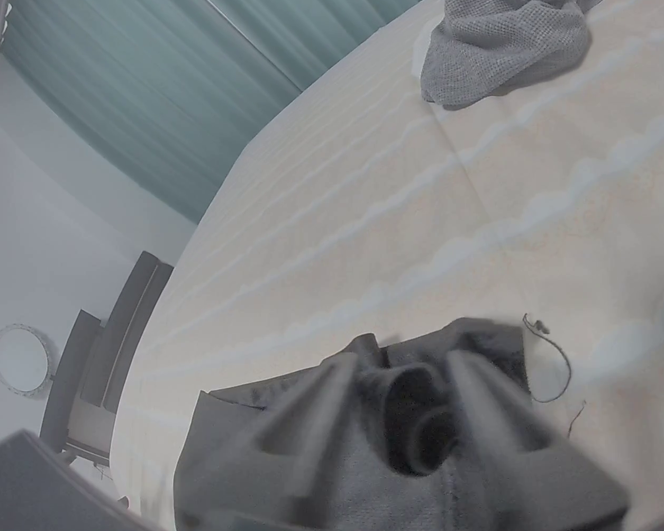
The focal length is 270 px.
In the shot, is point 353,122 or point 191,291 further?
point 191,291

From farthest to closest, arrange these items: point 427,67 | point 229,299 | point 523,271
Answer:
point 229,299
point 427,67
point 523,271

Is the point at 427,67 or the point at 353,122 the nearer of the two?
the point at 427,67

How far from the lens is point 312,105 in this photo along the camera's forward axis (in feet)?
2.293

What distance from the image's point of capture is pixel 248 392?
0.620 ft

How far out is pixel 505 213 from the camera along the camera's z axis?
0.409 feet

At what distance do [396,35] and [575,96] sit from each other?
0.641 m

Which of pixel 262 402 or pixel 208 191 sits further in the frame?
pixel 208 191

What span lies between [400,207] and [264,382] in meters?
0.155

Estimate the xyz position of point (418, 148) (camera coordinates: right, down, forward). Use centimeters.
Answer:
(7.2, -10.0, 21.2)

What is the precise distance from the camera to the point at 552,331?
87 millimetres

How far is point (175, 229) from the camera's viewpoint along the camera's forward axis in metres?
2.350

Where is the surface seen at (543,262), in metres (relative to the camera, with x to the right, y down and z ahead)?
(0.093, 0.002, 0.100)

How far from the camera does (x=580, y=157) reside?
9.8 centimetres

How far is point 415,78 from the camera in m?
0.294

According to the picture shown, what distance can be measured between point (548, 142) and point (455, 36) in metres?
0.138

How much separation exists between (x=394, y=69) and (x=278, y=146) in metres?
0.388

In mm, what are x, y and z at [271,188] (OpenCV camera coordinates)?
(-111, -134, 486)

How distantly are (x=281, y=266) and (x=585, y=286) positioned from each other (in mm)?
263

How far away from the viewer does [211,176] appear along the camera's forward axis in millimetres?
1996

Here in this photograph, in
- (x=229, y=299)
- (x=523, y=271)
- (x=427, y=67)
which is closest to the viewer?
(x=523, y=271)

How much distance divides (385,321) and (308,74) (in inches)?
60.60

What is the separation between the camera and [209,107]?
152.1 cm
